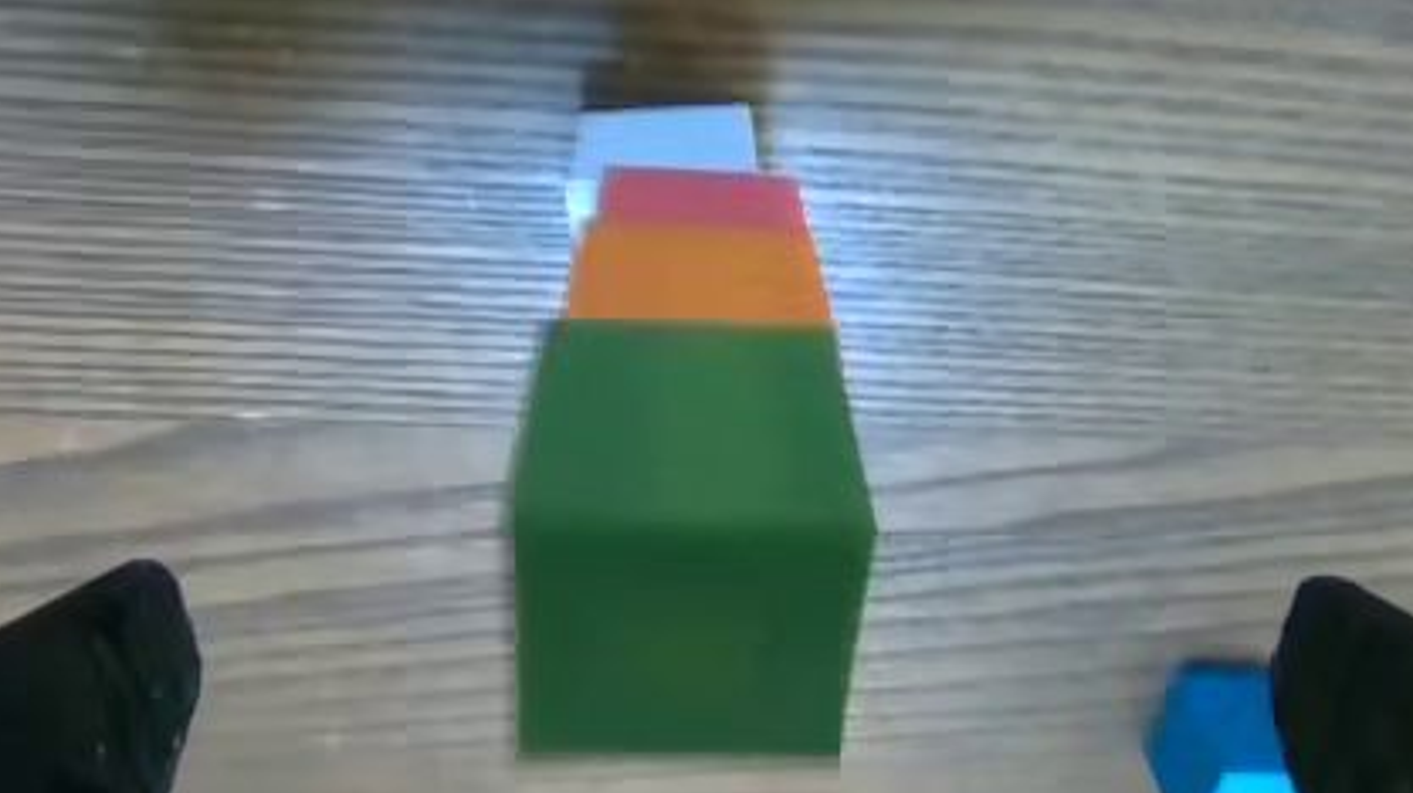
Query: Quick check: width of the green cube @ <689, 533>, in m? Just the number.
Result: 0.026
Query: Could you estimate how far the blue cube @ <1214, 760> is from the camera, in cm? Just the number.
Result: 21.5
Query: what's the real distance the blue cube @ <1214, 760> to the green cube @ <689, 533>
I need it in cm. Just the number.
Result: 18.3
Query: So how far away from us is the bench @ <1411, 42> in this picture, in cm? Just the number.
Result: 16.9
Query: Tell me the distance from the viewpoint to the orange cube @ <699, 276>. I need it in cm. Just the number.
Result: 10.8
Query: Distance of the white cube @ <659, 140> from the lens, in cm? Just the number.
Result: 16.7
